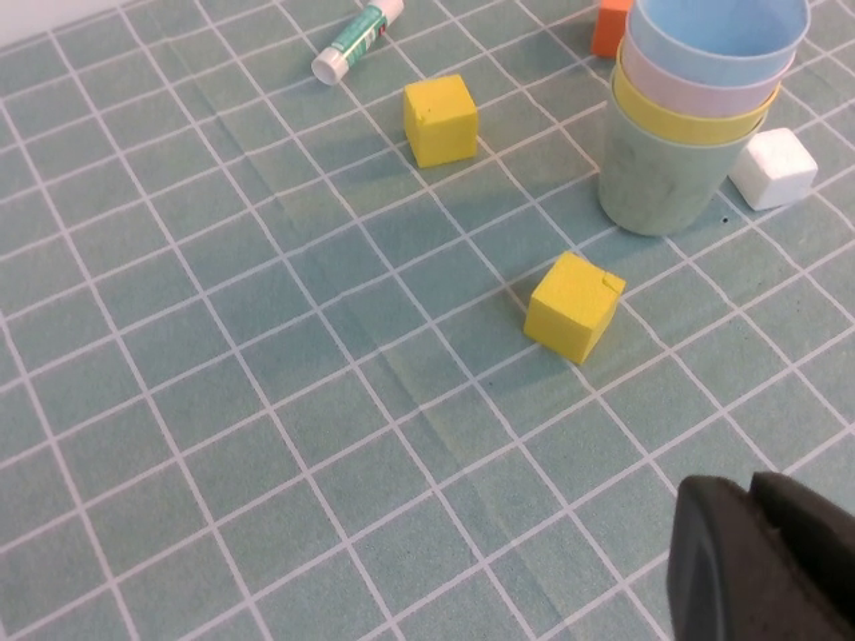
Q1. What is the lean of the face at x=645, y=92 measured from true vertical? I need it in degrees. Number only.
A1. 11

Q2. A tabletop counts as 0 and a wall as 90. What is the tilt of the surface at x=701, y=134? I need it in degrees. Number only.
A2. 82

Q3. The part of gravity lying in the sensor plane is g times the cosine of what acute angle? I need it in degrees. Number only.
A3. 58

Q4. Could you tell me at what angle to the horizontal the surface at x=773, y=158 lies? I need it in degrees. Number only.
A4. 4

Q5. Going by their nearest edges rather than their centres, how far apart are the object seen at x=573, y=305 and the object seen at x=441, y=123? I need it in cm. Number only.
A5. 10.2

